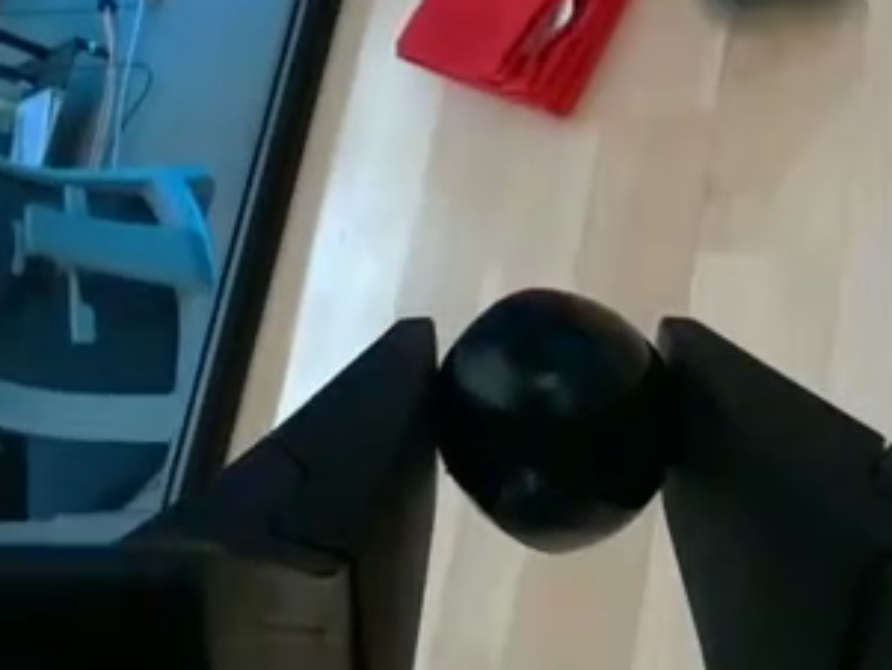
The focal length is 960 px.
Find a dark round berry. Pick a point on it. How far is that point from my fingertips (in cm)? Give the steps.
Where the fingertips would meet: at (551, 370), depth ~ 11.0 cm
Dark round berry: at (549, 419), depth ~ 8.8 cm
Forward = object depth - fingertip depth = 8.8 - 11.0 = -2.2 cm
Right of the fingertips ~ -0.2 cm
Down from the fingertips ~ 0.1 cm
Straight-line distance = sqrt(forward**2 + right**2 + down**2) = sqrt((-2.2)**2 + (-0.2)**2 + 0.1**2) = 2.2 cm
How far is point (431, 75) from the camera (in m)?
0.425
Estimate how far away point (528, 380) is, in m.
0.089
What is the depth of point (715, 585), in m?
0.084
